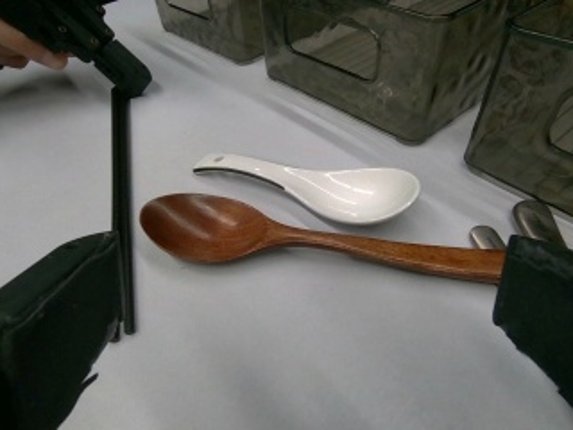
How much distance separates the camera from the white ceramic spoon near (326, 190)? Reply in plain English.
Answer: From the viewpoint of this photo, the white ceramic spoon near (326, 190) is 206 millimeters away.
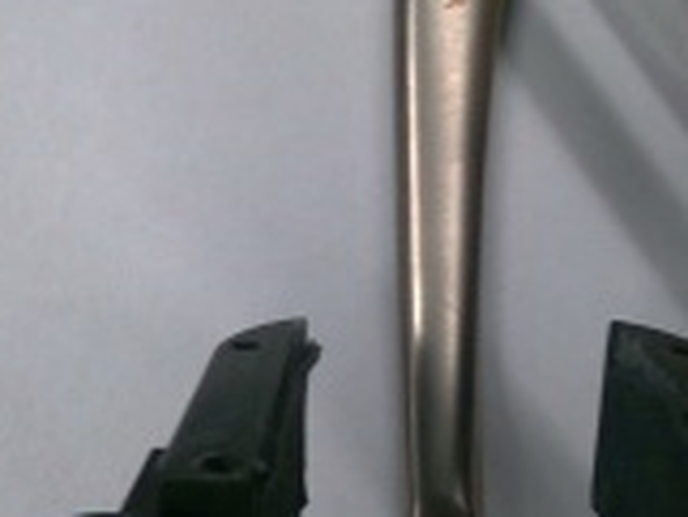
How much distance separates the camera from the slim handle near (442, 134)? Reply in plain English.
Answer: From the viewpoint of this photo, the slim handle near (442, 134) is 129 millimeters away.
